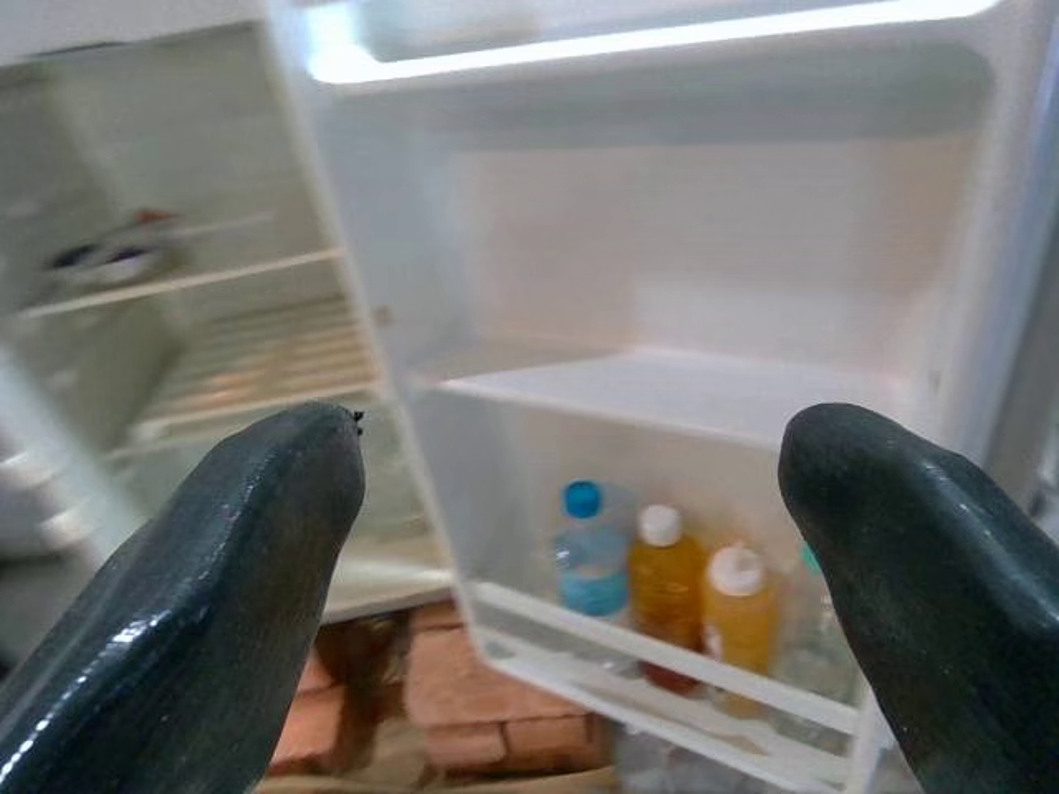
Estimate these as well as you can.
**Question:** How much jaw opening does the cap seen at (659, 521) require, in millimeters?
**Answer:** 32 millimeters.

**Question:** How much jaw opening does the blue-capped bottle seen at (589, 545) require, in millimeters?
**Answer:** 61 millimeters.

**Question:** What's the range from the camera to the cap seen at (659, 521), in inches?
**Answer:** 20.4 inches.

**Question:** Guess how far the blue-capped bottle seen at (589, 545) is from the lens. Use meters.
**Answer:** 0.553 meters.

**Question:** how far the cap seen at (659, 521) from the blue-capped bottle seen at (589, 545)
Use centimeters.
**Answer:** 6.6 centimeters.

